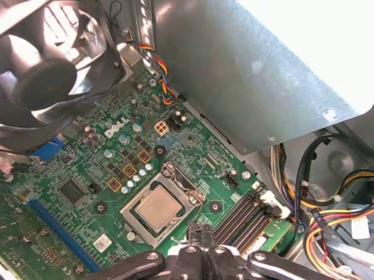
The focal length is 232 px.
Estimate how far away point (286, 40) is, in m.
0.098
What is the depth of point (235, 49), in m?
0.126
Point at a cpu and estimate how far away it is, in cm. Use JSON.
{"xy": [158, 206], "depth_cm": 21.3}
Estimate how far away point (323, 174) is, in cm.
25.2
